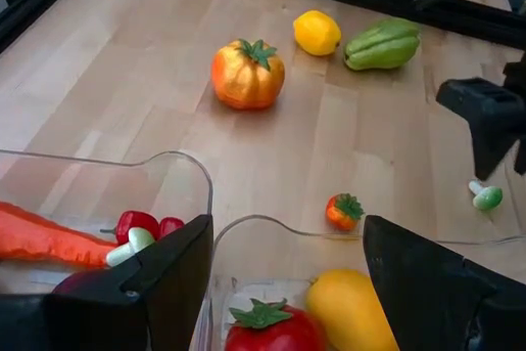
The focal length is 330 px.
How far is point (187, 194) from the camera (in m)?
0.317
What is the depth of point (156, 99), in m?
0.374
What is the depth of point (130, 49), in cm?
41.2
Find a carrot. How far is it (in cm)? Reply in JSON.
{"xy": [25, 234], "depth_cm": 24.7}
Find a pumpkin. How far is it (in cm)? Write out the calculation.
Pixel: (248, 74)
Opposite edges: (211, 74), (284, 74)
Size in the image = 284 - 211 = 73 px
True size: about 7.9 cm
Distance = focal length * true size / size in the image = 330 * 7.9 / 73 = 35.7 cm
